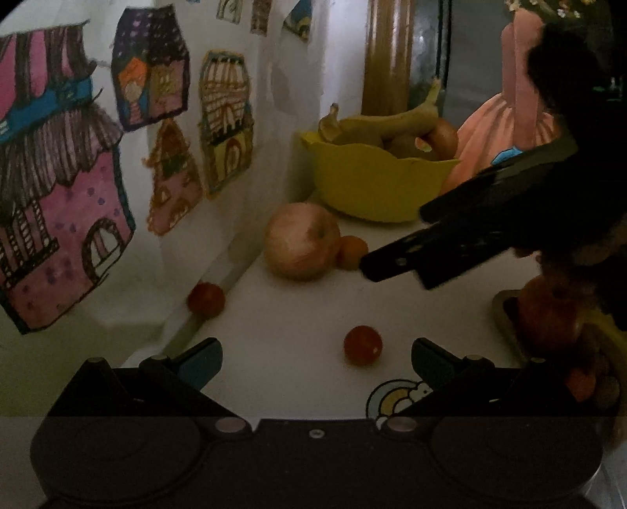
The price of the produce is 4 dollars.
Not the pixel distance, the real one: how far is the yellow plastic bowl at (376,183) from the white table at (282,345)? 8.1 in
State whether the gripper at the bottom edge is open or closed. Open, jaws apart
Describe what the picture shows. A robot gripper faces a white surface with round red and orange produce and a yellow bowl of food, beside a wall decorated with colourful drawings of houses, while another dark gripper-like device reaches in from the right.
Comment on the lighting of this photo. The photo is dim, with dark shadows on the right side and along the bottom.
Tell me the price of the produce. The produce costs 4 dollars.
